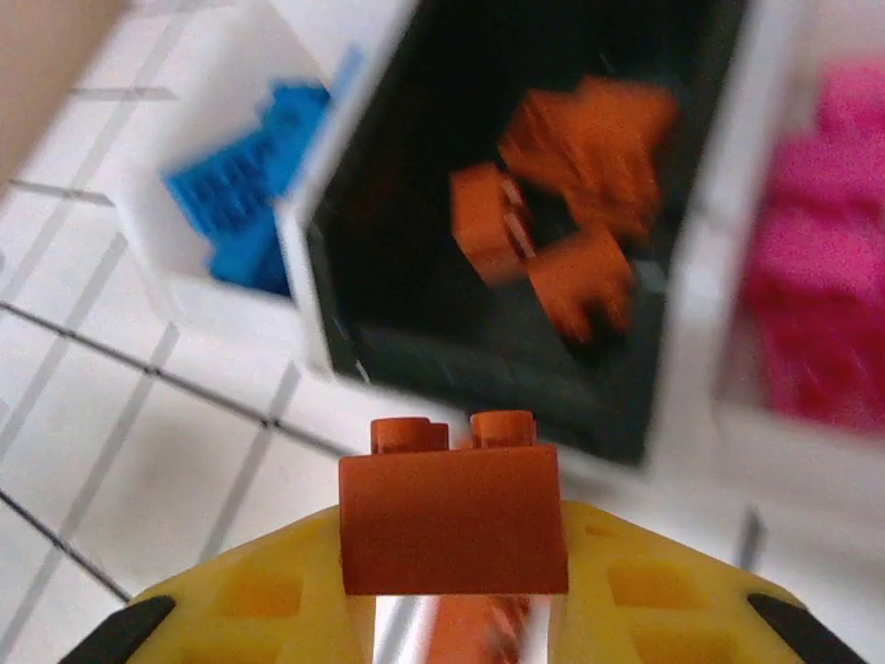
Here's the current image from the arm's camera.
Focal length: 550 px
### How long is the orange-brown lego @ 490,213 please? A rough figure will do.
47 millimeters

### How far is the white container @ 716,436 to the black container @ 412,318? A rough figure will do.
131 millimeters

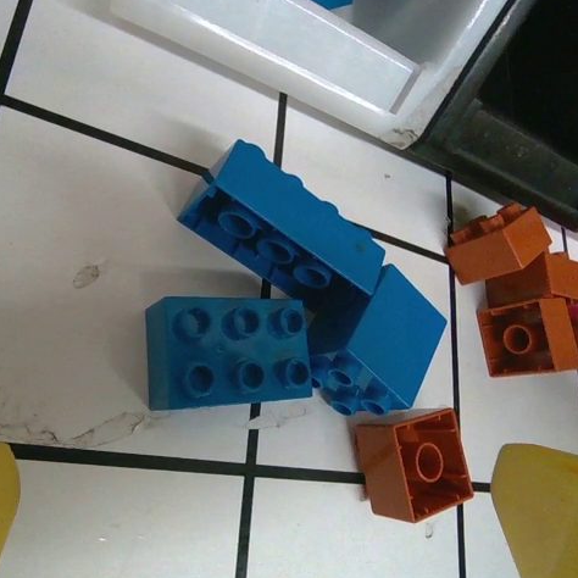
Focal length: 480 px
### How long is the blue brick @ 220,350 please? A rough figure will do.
50 millimeters

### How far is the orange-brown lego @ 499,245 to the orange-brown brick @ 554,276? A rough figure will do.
31 millimeters

